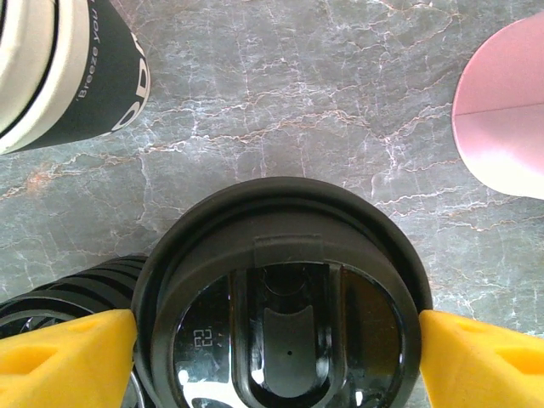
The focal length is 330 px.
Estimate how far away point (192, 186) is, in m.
0.197
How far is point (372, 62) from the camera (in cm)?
19.1
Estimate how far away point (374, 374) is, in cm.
8.8
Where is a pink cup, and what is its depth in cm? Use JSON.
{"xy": [506, 127], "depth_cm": 15.8}
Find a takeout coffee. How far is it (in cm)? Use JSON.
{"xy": [285, 246], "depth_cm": 7.6}
